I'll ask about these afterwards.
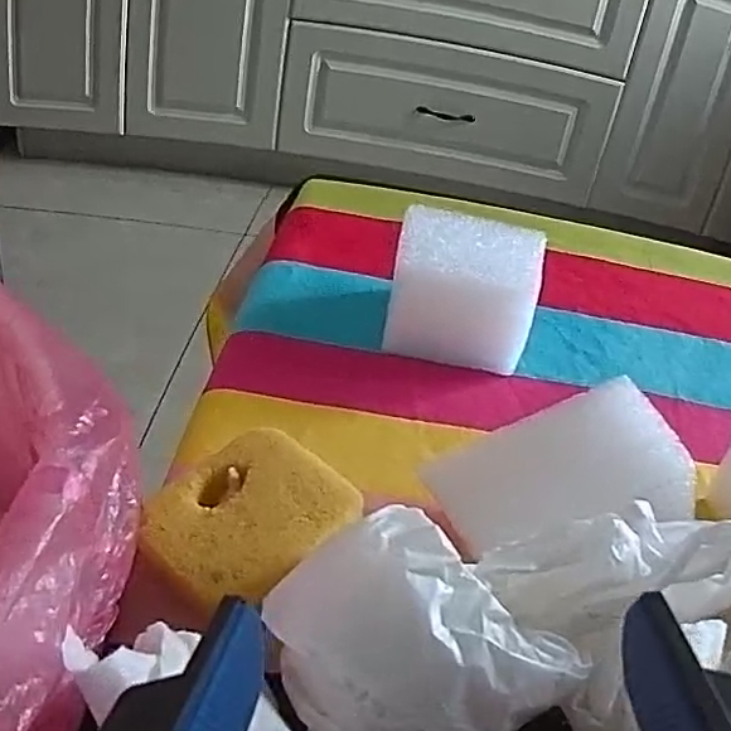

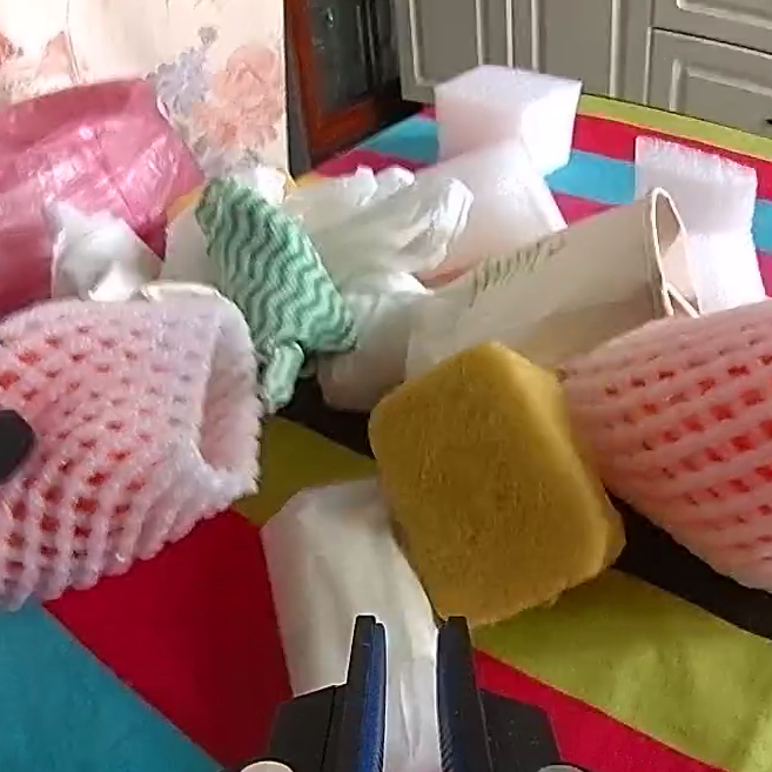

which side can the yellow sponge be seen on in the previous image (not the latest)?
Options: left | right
left
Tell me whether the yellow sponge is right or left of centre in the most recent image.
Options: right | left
right
